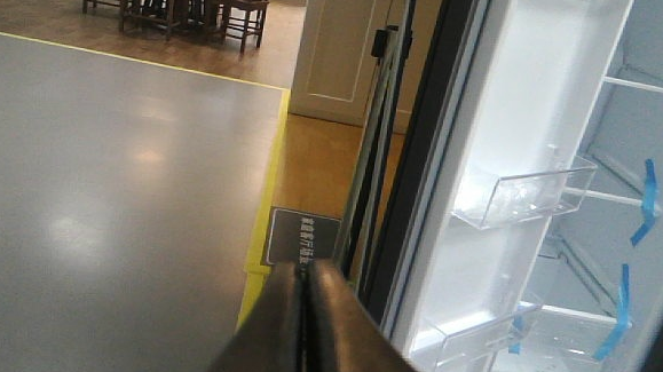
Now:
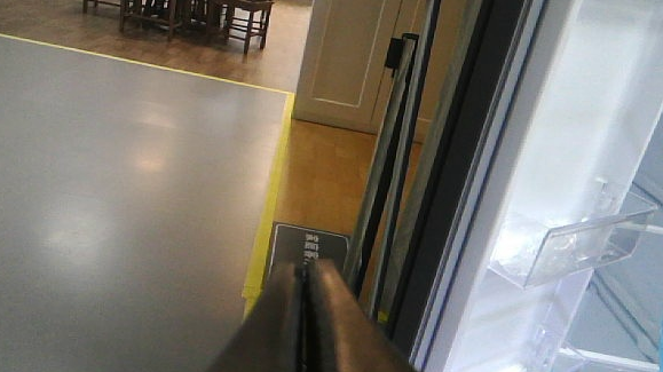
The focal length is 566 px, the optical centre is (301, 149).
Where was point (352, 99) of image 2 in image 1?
[345, 94]
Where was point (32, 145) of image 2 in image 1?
[41, 138]
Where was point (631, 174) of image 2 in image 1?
[576, 142]
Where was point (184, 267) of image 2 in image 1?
[188, 246]
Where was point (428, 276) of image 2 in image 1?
[402, 225]
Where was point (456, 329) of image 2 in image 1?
[426, 269]
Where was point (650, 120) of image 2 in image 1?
[592, 95]
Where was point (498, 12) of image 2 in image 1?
[455, 1]
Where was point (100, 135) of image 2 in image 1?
[104, 128]
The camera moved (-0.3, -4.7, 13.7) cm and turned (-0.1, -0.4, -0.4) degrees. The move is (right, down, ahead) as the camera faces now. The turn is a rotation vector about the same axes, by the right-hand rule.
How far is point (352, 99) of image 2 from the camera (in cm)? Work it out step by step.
Match in image 1: (345, 94)
Lens distortion: small
Corrected for the turn = (345, 94) rotated by (0.1, 0.4, 0.4) degrees = (349, 93)
Parallax in y = 93 − 99 = -6 px, too small to triangulate
Depth by eye ≈ 360.1 cm
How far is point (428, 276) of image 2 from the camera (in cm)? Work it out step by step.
Match in image 1: (402, 225)
Lens distortion: small
Corrected for the turn = (402, 225) rotated by (0.1, 0.4, 0.4) degrees = (406, 225)
Parallax in y = 225 − 276 = -51 px
Pixels from centre = 225 − 149 = 76 px
Depth = (focal length × move down − pixels from centre × move ahead) / parallax = (566 × (-4.7) − 76 × 13.7) / (-51) = (-2660.2 − 1041.2) / (-51) = -3701.4 / (-51) = 72.6 cm
